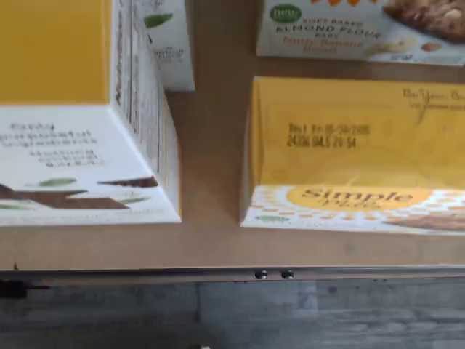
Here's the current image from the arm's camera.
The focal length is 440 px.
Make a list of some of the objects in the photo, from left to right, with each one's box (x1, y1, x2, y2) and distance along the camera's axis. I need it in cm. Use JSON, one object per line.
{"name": "yellow and white box", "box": [0, 0, 180, 226], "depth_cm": 11.8}
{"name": "yellow and white box", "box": [140, 0, 195, 92], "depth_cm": 23.4}
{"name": "yellow and white box", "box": [241, 77, 465, 234], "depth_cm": 16.9}
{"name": "yellow and white box", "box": [256, 0, 465, 65], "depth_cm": 28.6}

